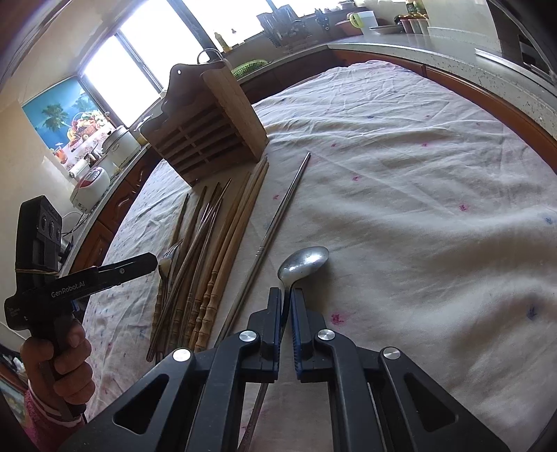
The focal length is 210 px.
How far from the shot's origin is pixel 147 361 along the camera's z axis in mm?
144

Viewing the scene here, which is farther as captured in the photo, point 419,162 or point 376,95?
point 376,95

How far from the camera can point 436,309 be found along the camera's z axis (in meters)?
0.081

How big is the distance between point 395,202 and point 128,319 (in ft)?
0.979

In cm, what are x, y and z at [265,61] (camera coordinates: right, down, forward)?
(-10.4, -107.2, 96.9)

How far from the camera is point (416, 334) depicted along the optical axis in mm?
80

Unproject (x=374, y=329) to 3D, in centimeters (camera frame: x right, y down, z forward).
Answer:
(4.5, 4.6, 9.3)

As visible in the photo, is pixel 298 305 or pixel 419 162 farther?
pixel 419 162

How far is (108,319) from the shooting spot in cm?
22.0

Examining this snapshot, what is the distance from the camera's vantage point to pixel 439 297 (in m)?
0.083

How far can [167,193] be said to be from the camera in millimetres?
355

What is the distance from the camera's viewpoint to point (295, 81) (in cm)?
95.1

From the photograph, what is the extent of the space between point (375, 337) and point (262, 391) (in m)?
0.068

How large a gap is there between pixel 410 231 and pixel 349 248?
0.040m

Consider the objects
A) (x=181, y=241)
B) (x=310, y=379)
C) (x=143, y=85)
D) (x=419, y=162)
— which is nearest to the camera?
(x=310, y=379)

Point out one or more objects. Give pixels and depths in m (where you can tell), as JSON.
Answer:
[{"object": "metal spoon", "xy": [304, 262], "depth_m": 0.122}, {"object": "lone metal chopstick", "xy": [278, 218], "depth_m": 0.169}, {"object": "counter", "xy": [400, 45]}]

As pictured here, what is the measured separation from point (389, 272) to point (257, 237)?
10.4cm

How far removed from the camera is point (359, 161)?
170 mm
